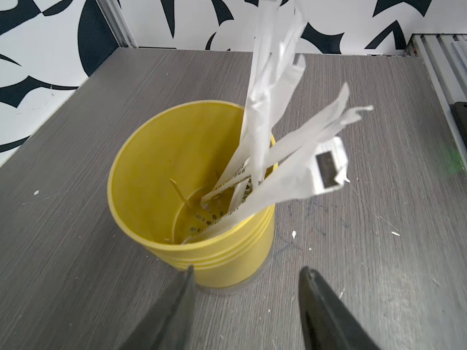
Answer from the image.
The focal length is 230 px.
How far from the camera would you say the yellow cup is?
~0.207 m
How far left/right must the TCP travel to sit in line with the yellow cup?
0.054 m to the left
